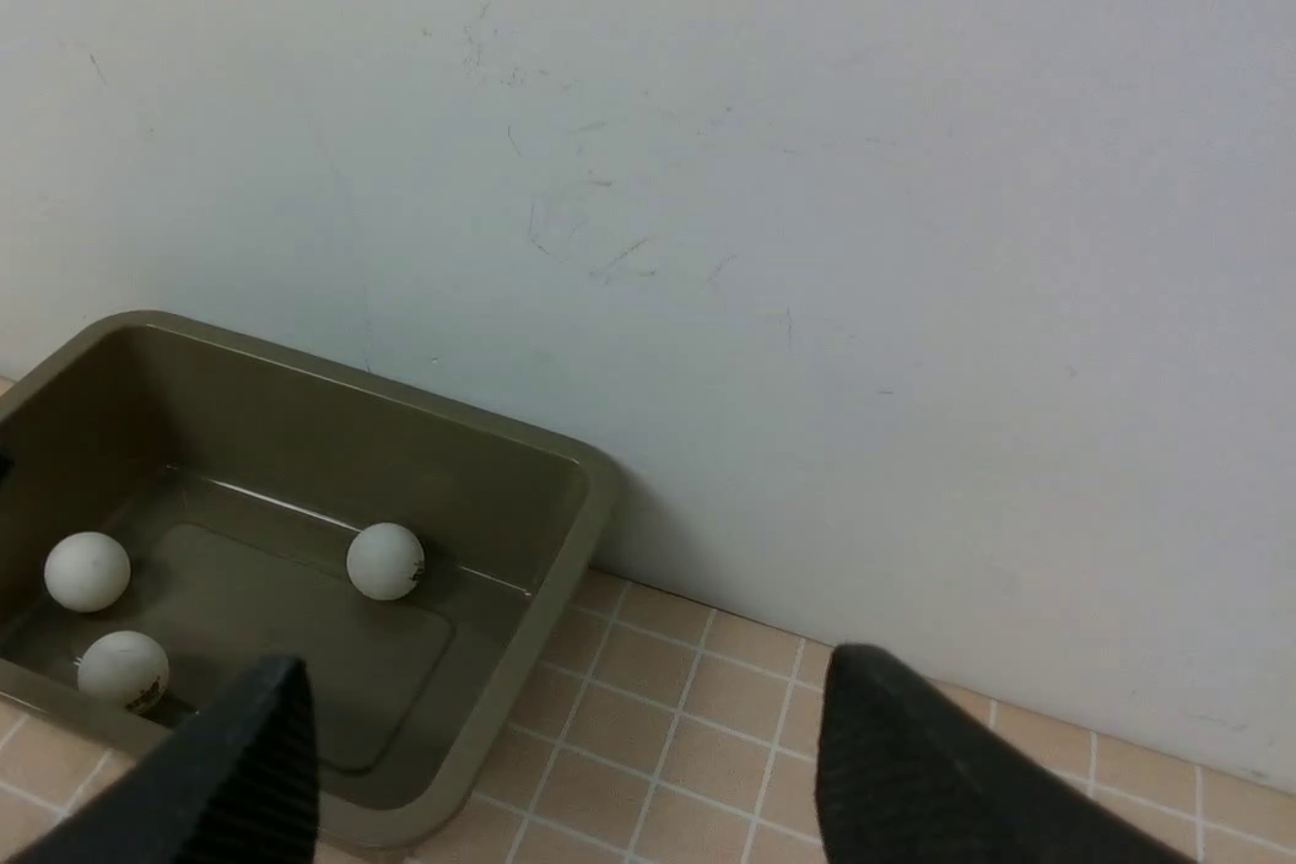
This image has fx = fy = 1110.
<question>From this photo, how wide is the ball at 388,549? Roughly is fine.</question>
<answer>approx. 4 cm</answer>
